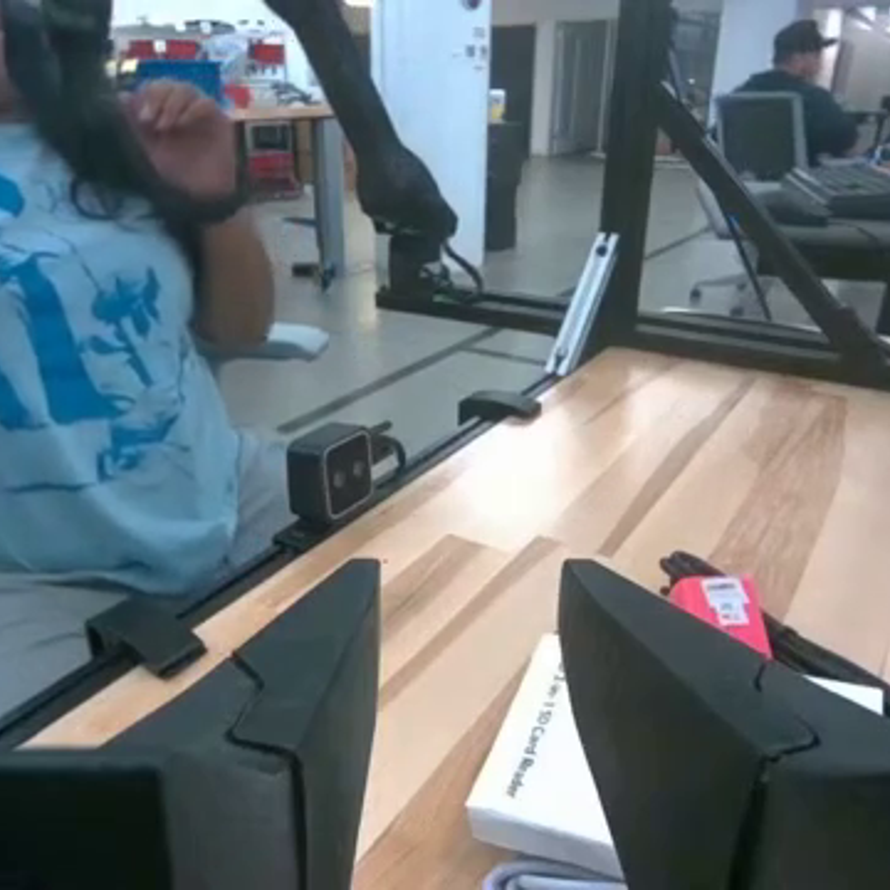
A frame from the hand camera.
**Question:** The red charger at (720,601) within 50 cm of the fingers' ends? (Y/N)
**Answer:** Y

